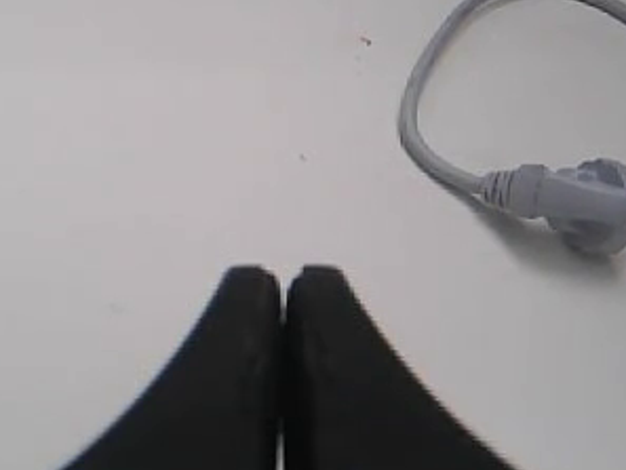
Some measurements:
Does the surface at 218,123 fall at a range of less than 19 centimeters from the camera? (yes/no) No.
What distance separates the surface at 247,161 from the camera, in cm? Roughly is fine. Roughly 44 centimeters.
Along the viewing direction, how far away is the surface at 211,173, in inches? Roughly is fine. Roughly 17 inches.
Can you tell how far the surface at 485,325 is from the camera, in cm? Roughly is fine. Roughly 37 centimeters.
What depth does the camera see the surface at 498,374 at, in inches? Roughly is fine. Roughly 14 inches.
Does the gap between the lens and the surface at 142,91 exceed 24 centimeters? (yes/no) Yes.
